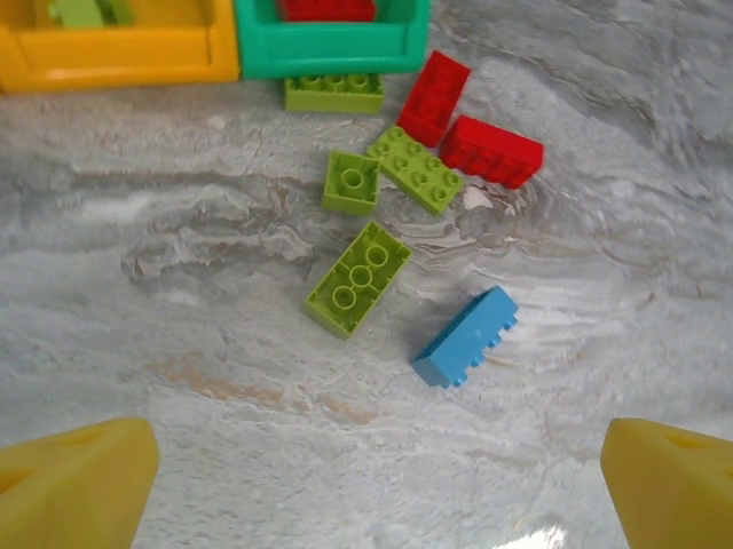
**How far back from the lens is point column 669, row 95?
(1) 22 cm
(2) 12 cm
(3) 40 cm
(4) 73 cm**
(3)

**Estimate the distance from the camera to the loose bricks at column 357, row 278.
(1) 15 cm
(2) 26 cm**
(2)

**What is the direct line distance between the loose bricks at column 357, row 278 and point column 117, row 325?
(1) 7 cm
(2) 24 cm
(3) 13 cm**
(3)

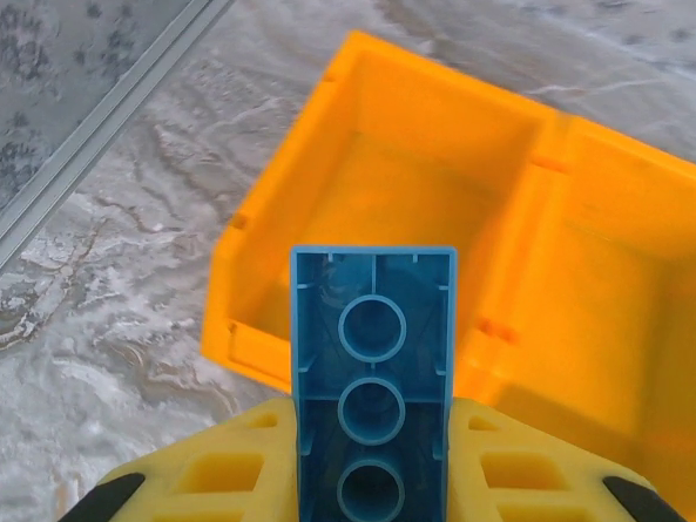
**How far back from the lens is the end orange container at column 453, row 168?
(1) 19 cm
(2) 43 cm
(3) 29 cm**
(3)

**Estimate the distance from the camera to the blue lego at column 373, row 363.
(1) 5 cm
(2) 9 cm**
(2)

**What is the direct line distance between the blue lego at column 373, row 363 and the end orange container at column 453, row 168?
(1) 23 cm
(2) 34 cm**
(1)

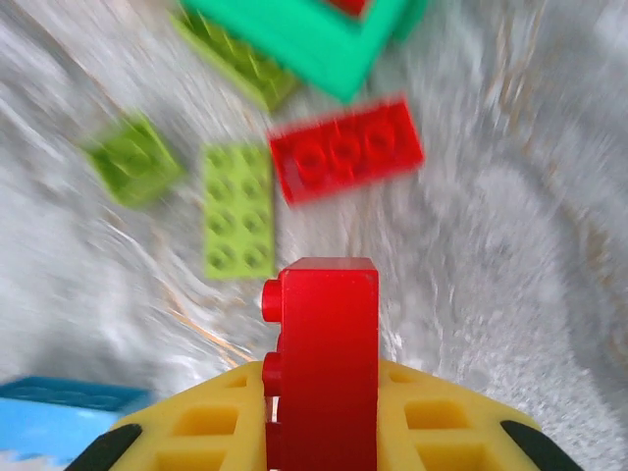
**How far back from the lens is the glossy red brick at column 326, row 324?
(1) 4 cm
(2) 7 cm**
(2)

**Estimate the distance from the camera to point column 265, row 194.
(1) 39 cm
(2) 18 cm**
(2)

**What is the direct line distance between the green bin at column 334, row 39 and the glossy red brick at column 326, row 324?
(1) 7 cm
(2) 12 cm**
(2)

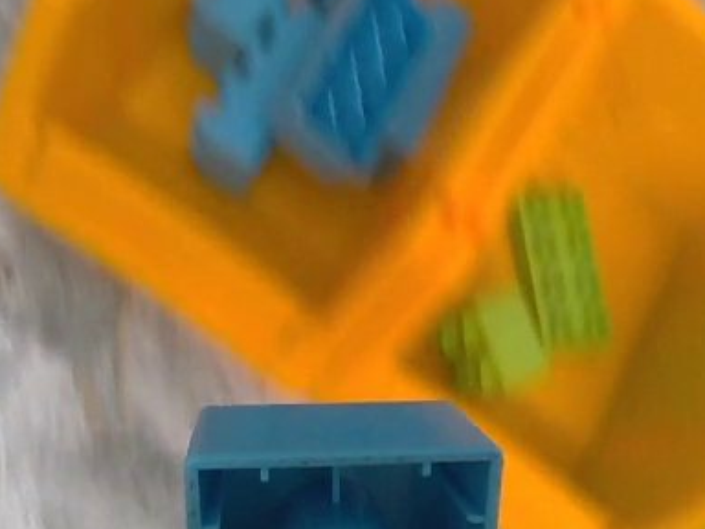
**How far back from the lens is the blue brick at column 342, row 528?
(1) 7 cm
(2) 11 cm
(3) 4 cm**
(1)

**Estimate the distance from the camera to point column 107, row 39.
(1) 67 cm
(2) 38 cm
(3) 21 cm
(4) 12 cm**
(3)

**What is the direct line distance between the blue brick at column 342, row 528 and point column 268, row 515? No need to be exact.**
1 cm.

